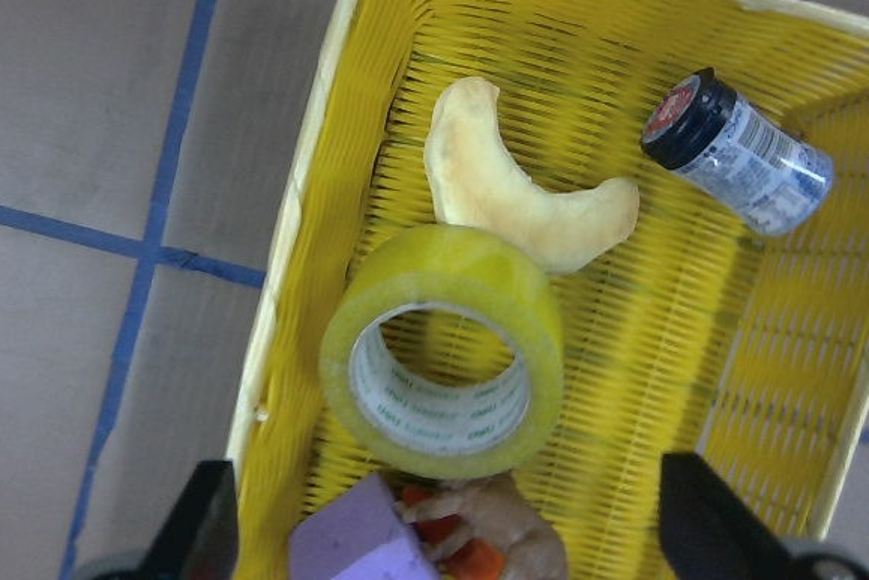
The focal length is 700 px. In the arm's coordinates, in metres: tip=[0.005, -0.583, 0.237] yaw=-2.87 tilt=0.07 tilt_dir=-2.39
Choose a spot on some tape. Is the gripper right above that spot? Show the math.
Tape: pixel (429, 428)
Where the gripper would land: (394, 298)
Error right in the picture ≈ 0.013 m
Error up in the picture ≈ -0.058 m
Picture right, in the arm's axes = (cos(yaw), sin(yaw)) = (cos(-2.87), sin(-2.87)) = (-0.963, -0.268)
Picture up, in the arm's axes = (-sin(yaw), cos(yaw)) = (0.268, -0.963)
Move = error right × picture right + error up × picture up = 0.013 × (-0.963, -0.268) + (-0.058) × (0.268, -0.963) = (-0.028, 0.052) m
Goal = tip + move = (0.005, -0.583) + (-0.028, 0.052) = (-0.023, -0.531) m
Distance to move = √((-0.028)² + 0.052²) = 0.059 m
Lined up (within 0.02 m)? 0.059 ≥ 0.02, so no
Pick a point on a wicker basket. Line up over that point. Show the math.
Wicker basket: pixel (716, 338)
Where the gripper would land: (394, 298)
Error right in the picture ≈ 0.177 m
Error up in the picture ≈ -0.028 m
Picture right, in the arm's axes = (cos(yaw), sin(yaw)) = (cos(-2.87), sin(-2.87)) = (-0.963, -0.268)
Picture up, in the arm's axes = (-sin(yaw), cos(yaw)) = (0.268, -0.963)
Move = error right × picture right + error up × picture up = 0.177 × (-0.963, -0.268) + (-0.028) × (0.268, -0.963) = (-0.178, -0.020) m
Goal = tip + move = (0.005, -0.583) + (-0.178, -0.020) = (-0.173, -0.603) m
Distance to move = √((-0.178)² + (-0.020)²) = 0.179 m
Lined up before the move (within 0.02 m)? 0.179 ≥ 0.02, so no
